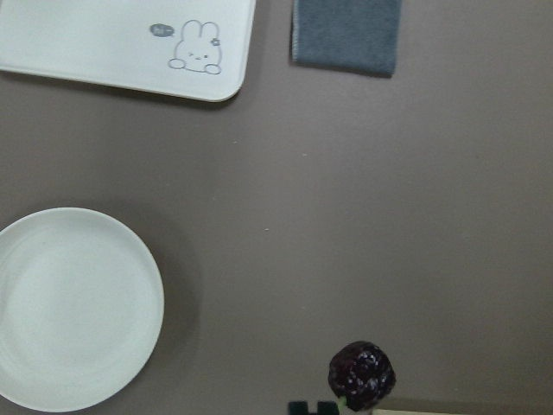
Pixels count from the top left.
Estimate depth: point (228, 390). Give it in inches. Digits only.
16.4
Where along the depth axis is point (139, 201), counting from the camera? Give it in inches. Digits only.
17.3
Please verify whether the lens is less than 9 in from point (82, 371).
no
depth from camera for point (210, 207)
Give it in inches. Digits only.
17.4
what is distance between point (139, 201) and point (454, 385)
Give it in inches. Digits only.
15.5
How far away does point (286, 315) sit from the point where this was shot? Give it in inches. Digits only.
16.9
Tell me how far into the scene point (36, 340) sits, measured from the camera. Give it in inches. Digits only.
16.2
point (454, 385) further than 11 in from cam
yes
